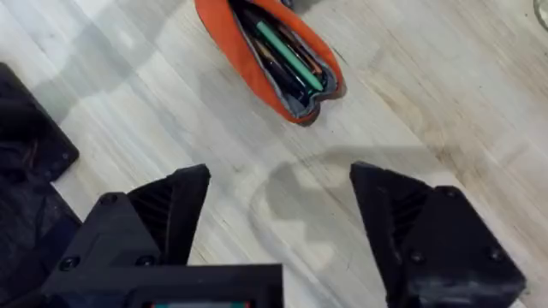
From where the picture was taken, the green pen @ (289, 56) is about 384 mm away.
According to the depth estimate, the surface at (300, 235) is 432 mm from the camera.
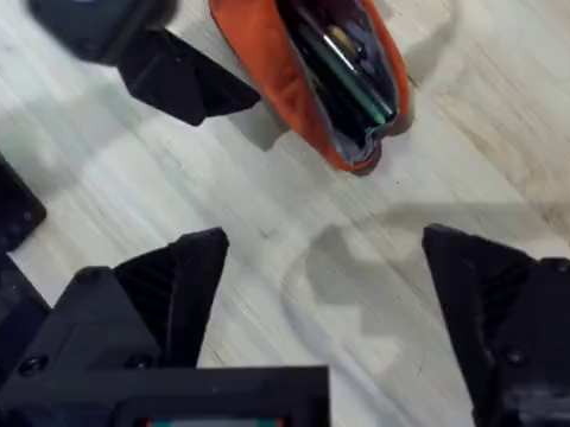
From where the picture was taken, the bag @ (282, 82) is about 361 mm away.
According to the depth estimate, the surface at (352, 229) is 425 mm from the camera.
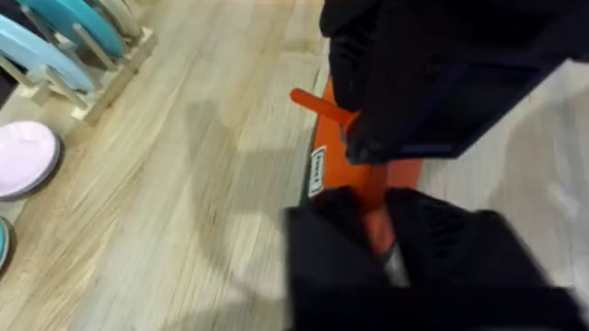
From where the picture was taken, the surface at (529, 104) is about 326 mm away.
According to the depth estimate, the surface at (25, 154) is 314 mm from the camera.
